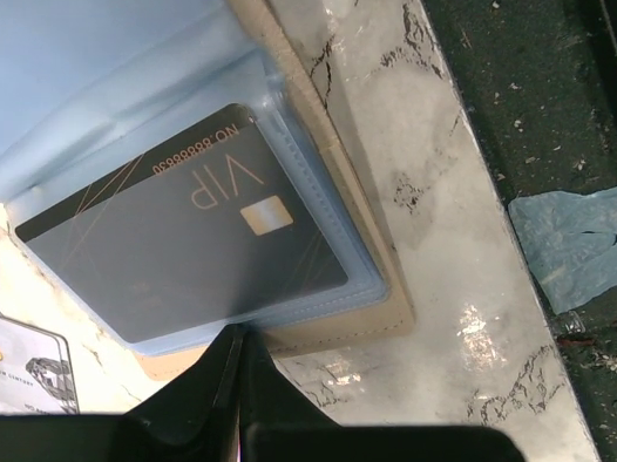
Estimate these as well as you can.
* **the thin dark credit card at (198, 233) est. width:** 5 cm.
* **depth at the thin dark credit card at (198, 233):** 12 cm.
